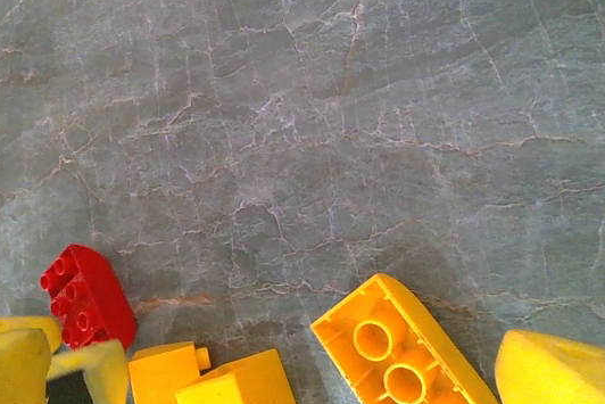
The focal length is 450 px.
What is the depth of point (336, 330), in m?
0.153
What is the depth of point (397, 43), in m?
0.164
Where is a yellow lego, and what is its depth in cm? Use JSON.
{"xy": [425, 397], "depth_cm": 14.0}
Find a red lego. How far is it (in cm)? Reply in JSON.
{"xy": [92, 310], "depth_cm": 22.2}
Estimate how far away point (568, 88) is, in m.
0.136
